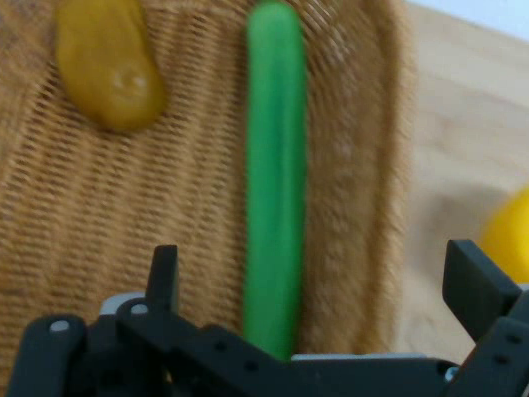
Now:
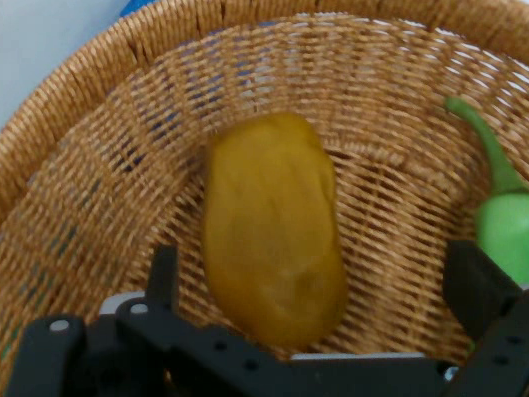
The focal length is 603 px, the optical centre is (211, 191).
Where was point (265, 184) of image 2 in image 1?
[94, 21]
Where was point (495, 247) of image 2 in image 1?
[257, 40]
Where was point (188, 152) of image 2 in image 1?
[52, 30]
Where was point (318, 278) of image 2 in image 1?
[137, 73]
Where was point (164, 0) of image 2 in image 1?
out of view
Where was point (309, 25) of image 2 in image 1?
out of view
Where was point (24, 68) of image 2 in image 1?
out of view
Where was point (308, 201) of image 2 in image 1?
[124, 27]
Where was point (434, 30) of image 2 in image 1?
out of view
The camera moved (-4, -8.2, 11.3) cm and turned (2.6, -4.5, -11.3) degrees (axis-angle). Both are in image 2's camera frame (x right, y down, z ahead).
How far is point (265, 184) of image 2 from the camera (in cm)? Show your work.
Same point in image 1: (94, 21)
Lens distortion: small
Without the rotation = (94, 21) rotated by (-2.6, 4.5, 11.3) degrees = (175, 37)
Shift in y = 37 − 184 = -147 px
Pixels from centre = 37 − 191 = -154 px
Depth = (focal length × move down − pixels from centre × move ahead) / shift = (603 × (-8.2) − (-154) × 11.3) / (-147) = (-4944.6 − (-1740.2)) / (-147) = -3204.4 / (-147) = 21.8 cm
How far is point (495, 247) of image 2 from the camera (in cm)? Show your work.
Same point in image 1: (257, 40)
Lens distortion: small
Without the rotation = (257, 40) rotated by (-2.6, 4.5, 11.3) degrees = (330, 84)
Shift in x = 330 − 495 = -165 px
Pixels from centre = 330 − 211 = 119 px
Depth = (focal length × move right − pixels from centre × move ahead) / shift = (603 × (-4) − 119 × 11.3) / (-165) = (-2412 − 1344.7) / (-165) = -3756.7 / (-165) = 22.8 cm
